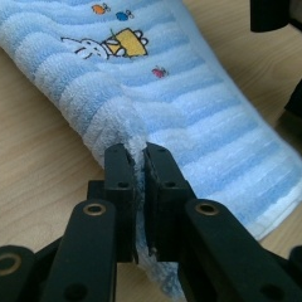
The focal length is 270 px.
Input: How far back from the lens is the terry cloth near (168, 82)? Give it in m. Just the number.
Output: 0.18
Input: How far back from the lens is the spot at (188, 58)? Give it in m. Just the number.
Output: 0.20
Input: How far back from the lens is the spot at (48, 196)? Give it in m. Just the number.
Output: 0.12
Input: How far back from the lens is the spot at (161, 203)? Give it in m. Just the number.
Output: 0.08
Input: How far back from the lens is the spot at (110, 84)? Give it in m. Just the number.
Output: 0.12
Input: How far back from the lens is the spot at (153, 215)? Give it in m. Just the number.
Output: 0.08
